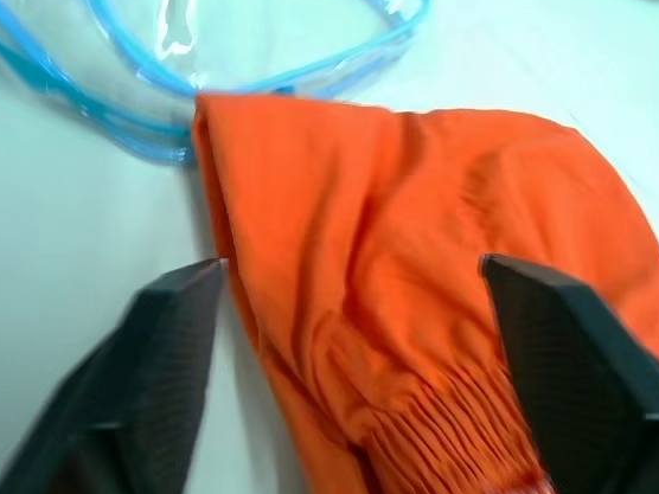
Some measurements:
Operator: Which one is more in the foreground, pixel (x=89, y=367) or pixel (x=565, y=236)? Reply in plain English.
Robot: pixel (x=89, y=367)
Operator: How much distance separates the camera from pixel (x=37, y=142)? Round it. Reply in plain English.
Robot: 6 in.
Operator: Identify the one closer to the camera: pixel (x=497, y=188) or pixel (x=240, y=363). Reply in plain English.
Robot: Pixel (x=240, y=363) is closer.
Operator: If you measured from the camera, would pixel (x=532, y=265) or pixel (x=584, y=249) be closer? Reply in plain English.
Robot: That's pixel (x=532, y=265).
